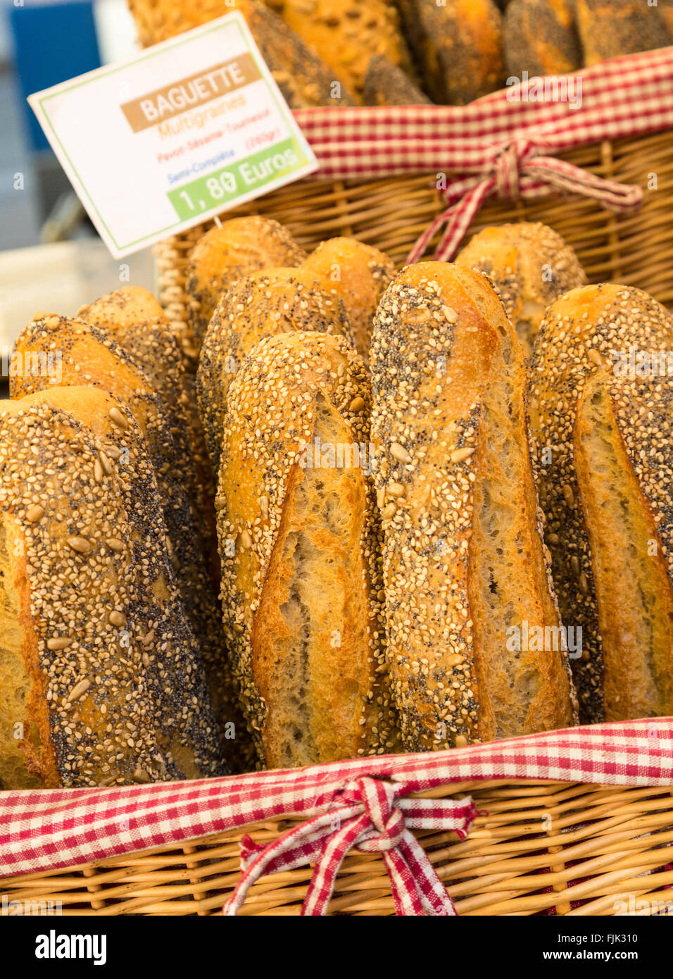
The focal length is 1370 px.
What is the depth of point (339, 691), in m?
0.616
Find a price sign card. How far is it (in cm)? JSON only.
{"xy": [173, 134], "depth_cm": 77.5}
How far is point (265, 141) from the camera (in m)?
0.792
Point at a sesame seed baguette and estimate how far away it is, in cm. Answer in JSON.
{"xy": [457, 517], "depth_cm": 58.6}
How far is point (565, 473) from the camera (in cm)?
65.0
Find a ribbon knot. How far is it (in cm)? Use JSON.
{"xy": [362, 832], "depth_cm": 51.5}
